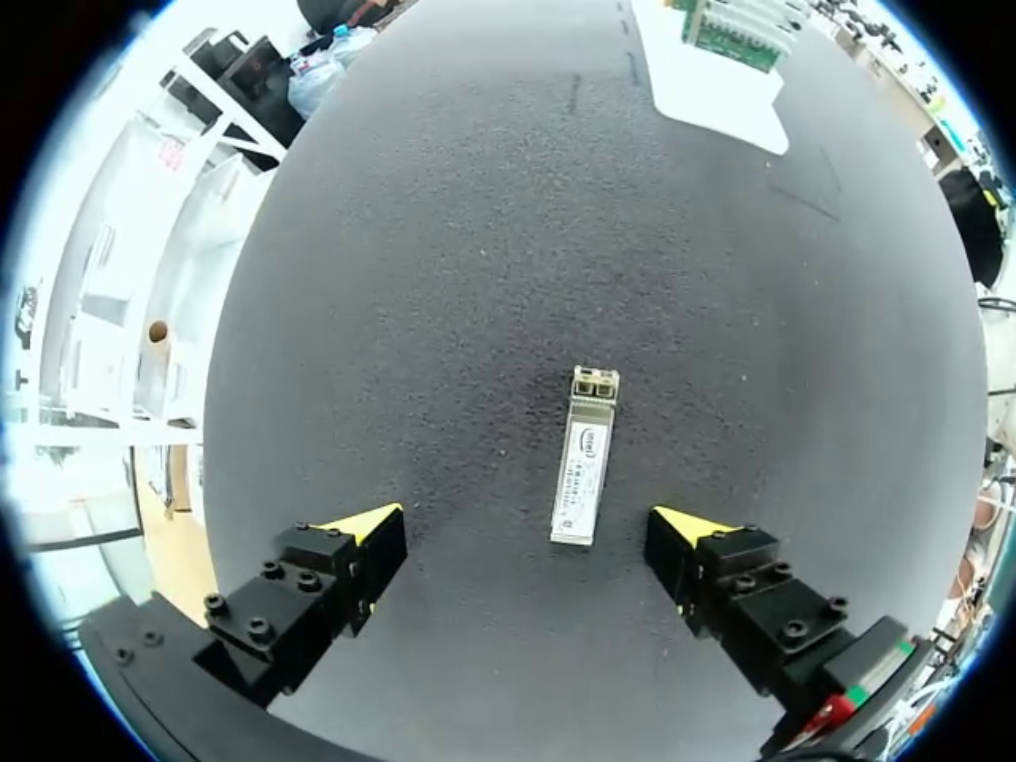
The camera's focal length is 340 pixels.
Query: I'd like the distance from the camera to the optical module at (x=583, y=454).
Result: 10.0 centimetres
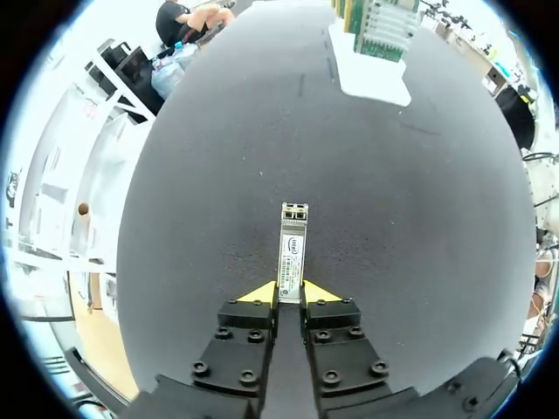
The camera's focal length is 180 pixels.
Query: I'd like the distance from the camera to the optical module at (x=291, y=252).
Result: 10.2 centimetres
